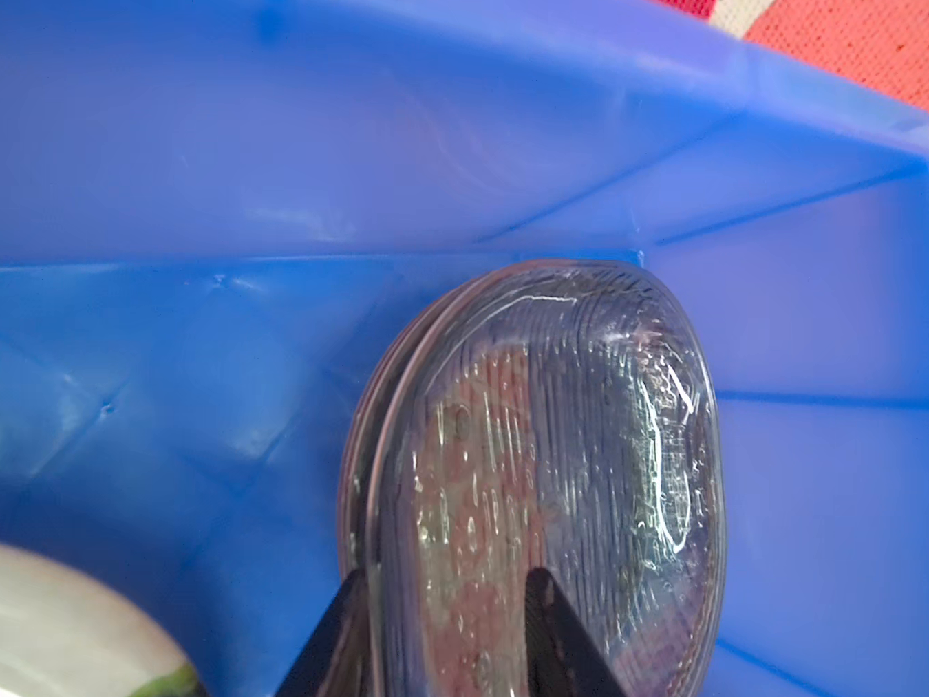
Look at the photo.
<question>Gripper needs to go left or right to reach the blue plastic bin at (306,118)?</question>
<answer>left</answer>
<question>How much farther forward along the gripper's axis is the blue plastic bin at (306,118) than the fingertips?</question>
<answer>0.007 metres</answer>
